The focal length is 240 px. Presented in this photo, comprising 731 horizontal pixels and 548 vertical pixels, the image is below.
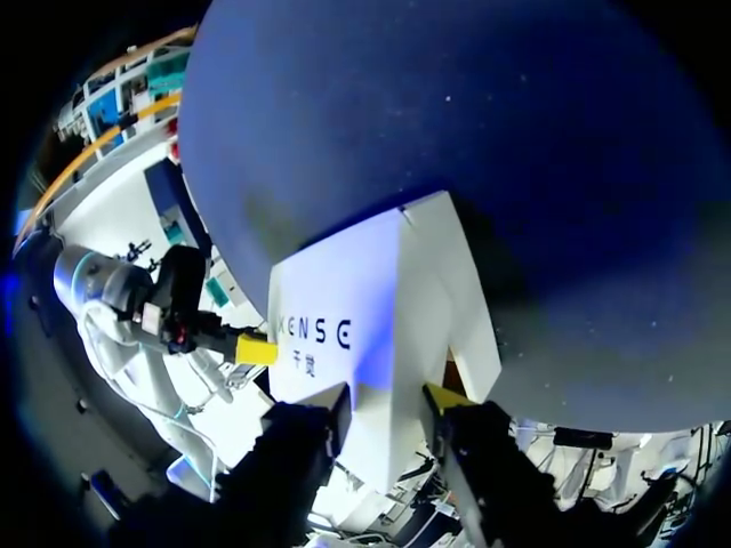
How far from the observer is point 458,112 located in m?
0.086

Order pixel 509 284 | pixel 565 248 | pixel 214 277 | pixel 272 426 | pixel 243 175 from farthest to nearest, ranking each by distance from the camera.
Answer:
pixel 214 277
pixel 243 175
pixel 509 284
pixel 565 248
pixel 272 426

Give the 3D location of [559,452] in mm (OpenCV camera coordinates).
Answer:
(1037, 939, 873)

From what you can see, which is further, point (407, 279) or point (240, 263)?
point (240, 263)

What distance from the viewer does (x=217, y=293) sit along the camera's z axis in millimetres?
2241

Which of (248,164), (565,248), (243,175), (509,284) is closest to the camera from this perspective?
(565,248)

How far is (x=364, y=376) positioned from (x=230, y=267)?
2.211 ft

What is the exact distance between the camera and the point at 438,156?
0.109 metres

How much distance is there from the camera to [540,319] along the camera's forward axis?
0.125 metres

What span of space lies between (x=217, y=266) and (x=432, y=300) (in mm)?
2908

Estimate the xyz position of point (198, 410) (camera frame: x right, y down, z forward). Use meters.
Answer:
(-1.383, 0.882, 1.233)

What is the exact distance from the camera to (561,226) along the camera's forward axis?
0.089m

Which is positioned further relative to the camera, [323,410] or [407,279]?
[407,279]

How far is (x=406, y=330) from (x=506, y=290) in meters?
0.076

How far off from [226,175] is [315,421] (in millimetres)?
374

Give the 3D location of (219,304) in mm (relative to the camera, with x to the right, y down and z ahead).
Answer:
(-1833, 127, 2249)

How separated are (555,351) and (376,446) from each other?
13.0cm

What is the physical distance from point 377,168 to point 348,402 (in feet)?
0.440

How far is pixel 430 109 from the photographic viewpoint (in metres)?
0.093

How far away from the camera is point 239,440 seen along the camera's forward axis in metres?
2.467

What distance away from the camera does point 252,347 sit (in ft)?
0.610

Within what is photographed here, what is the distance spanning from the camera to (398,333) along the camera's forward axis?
96mm

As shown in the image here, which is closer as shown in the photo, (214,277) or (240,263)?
(240,263)
